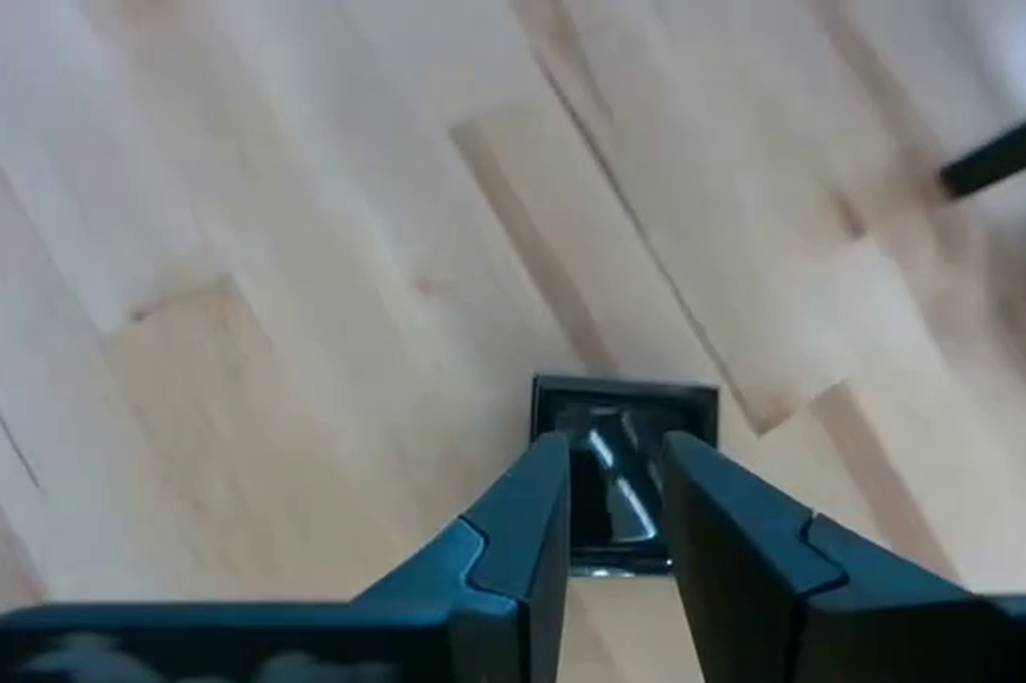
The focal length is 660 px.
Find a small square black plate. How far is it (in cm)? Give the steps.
Pixel: (618, 413)
Edges: (624, 381), (624, 573)
Size in pixels = 573 − 381 = 192 px
True size ≈ 6.2 cm
Depth = focal length × true size / size in pixels = 660 × 6.2 / 192 = 21.3 cm
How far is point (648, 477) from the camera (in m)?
0.219
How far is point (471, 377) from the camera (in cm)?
22.6
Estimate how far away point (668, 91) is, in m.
0.253
